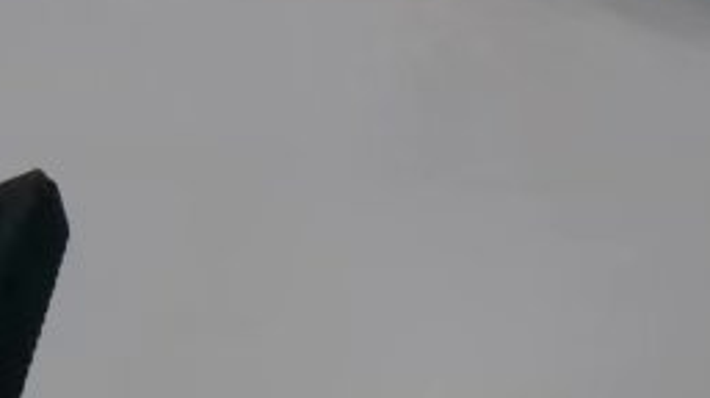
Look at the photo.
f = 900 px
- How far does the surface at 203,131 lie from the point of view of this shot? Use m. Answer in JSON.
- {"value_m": 0.361}
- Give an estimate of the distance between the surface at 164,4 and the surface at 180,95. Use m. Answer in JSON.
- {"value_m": 0.075}
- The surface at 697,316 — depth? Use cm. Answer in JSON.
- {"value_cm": 31.0}
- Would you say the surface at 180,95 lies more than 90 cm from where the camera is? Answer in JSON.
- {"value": false}
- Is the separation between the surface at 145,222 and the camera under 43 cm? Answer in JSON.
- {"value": true}
